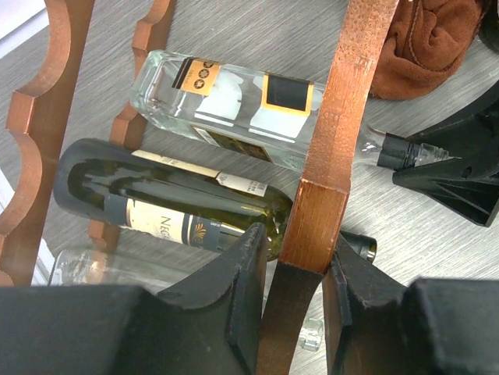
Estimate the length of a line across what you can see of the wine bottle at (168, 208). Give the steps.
Real size ≈ 7.1 cm
Edge pixels: (161, 238), (181, 161)
Size in the image = √((181 - 161)² + (238 - 161)²) = 80 px
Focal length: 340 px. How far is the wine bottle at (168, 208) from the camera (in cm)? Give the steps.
Distance = focal length × real size / size in the image = 340 × 7.1 / 80 = 30.2 cm
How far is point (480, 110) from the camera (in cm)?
22.6
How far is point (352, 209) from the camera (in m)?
0.36
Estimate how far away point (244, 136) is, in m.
0.26
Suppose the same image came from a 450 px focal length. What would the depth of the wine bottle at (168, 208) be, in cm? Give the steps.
Distance = focal length × real size / size in the image = 450 × 7.1 / 80 = 39.9 cm
